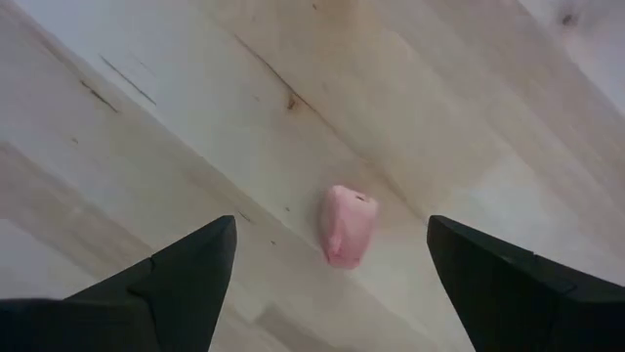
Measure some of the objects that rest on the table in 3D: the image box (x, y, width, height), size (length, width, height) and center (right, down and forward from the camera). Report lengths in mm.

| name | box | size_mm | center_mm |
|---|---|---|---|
| pink block | [321, 186, 57, 83] | [29, 21, 15] | [13, 20, 129] |

